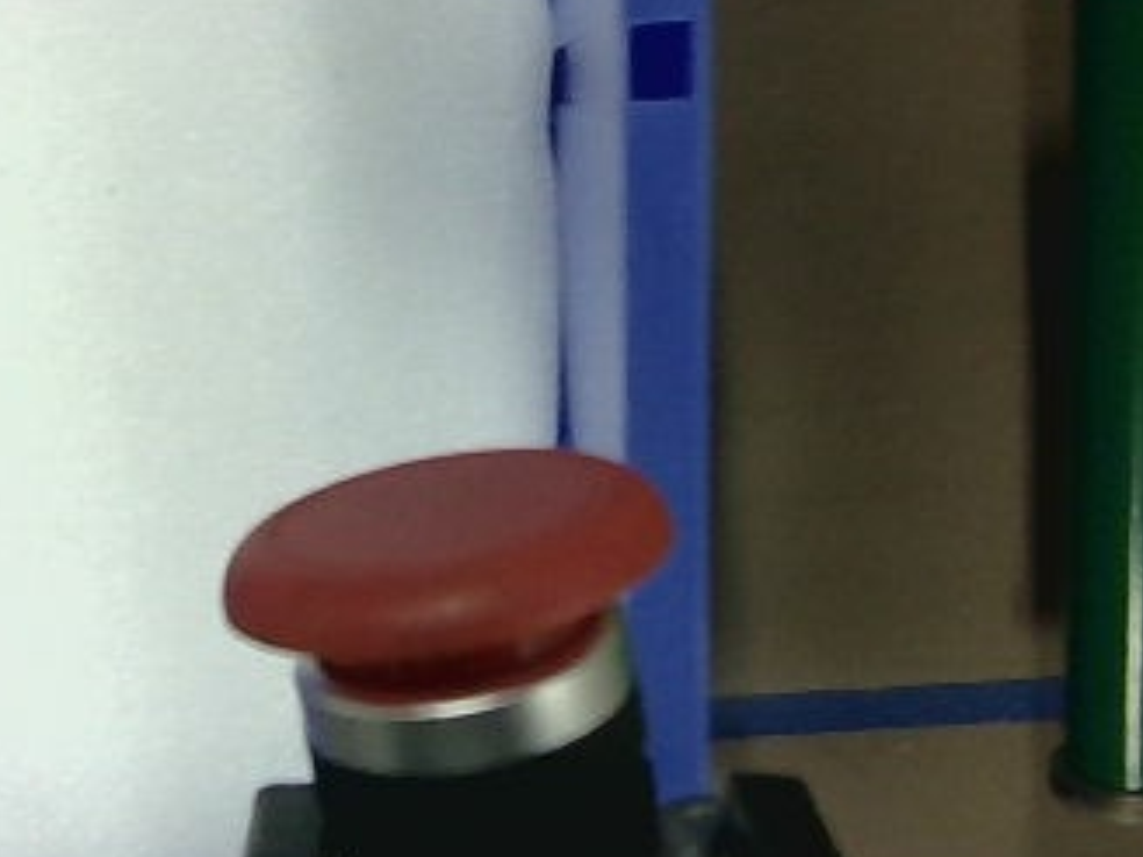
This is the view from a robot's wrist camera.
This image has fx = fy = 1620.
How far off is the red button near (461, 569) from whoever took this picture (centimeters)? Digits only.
13.8
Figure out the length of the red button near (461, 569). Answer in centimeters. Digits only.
4.0
